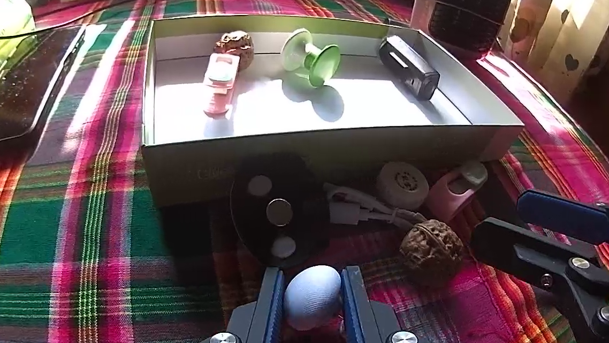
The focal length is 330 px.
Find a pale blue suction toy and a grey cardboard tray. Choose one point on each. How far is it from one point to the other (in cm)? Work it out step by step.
Pale blue suction toy: at (313, 297), depth ≈ 10.8 cm
Grey cardboard tray: at (322, 151), depth ≈ 14.9 cm
Gap in the image plane ≈ 5.4 cm
Depth gap = 14.9 - 10.8 = 4.1 cm
Distance = √(gap in the image plane² + depth gap²) = √(5.4² + 4.1²) = 6.8 cm
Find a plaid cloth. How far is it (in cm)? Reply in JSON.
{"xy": [44, 237], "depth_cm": 11.7}
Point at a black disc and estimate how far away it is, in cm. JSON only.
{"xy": [277, 213], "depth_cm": 12.4}
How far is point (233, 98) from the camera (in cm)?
20.3
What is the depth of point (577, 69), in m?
0.677
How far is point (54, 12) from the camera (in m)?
0.278
